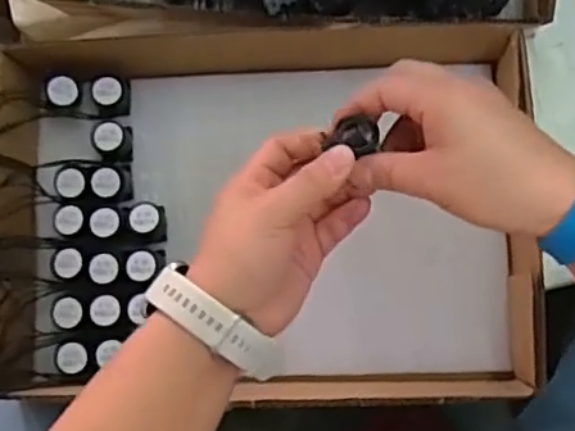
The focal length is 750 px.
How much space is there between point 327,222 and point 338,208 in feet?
0.033

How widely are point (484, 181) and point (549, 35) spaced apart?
258mm

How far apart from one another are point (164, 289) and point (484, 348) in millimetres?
245

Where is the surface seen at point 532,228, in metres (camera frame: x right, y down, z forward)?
(0.113, 0.006, 0.344)

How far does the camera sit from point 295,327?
0.531m

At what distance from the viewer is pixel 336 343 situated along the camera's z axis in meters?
0.531

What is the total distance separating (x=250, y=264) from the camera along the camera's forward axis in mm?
375

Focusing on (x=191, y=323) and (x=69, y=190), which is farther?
(x=69, y=190)

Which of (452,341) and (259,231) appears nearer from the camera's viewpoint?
(259,231)

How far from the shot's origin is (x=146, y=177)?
0.556m

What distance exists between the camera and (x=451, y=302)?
523 mm

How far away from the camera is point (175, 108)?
1.828ft

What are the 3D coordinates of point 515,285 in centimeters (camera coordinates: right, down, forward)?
(15.5, 4.8, 50.8)

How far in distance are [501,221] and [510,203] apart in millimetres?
10

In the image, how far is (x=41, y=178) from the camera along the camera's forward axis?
0.549 m

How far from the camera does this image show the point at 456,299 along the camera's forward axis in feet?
1.715

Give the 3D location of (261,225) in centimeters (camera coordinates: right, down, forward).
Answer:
(-1.3, 0.5, 37.6)

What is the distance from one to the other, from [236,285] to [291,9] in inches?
8.87

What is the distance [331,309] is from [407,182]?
18.5 cm

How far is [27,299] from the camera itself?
21.03 inches

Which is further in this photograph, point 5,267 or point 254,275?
point 5,267
